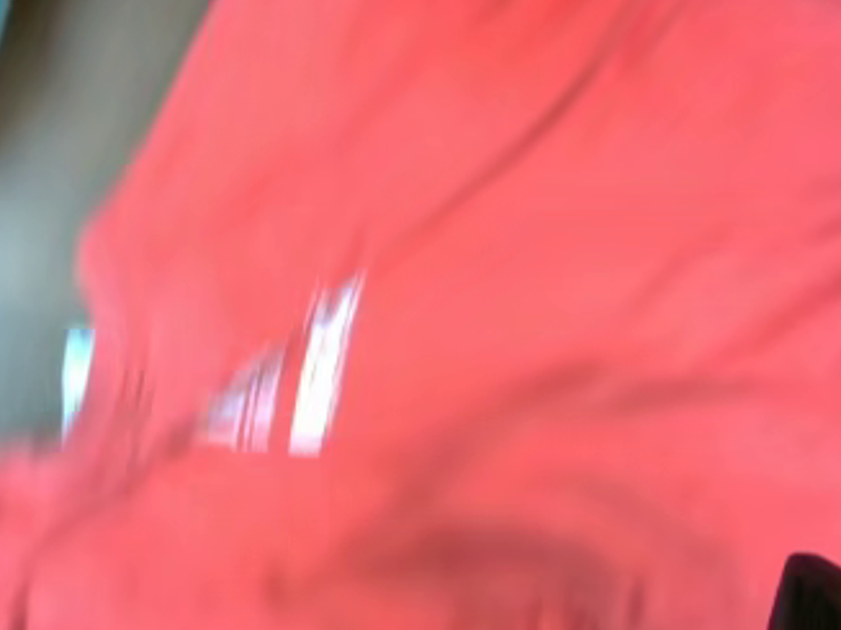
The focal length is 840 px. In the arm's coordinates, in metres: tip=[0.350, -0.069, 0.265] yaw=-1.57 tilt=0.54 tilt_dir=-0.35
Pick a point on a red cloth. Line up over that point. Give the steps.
Red cloth: at (736, 230)
Where the gripper would land: (244, 404)
Gap right in the picture ≈ 0.244 m
Gap up in the picture ≈ 0.086 m
Picture right, in the arm's axes = (cos(yaw), sin(yaw)) = (cos(-1.57), sin(-1.57)) = (0.001, -1.000)
Picture up, in the arm's axes = (-sin(yaw), cos(yaw)) = (1.000, 0.001)
Move = gap right * picture right + gap up * picture up = 0.244 * (0.001, -1.000) + 0.086 * (1.000, 0.001) = (0.086, -0.244) m
Target = tip + move = (0.350, -0.069) + (0.086, -0.244) = (0.436, -0.313) m
Distance to move = sqrt(0.086^2 + (-0.244)^2) = 0.259 m
Already lined up (within 0.02 m)? 0.259 >= 0.02, so no
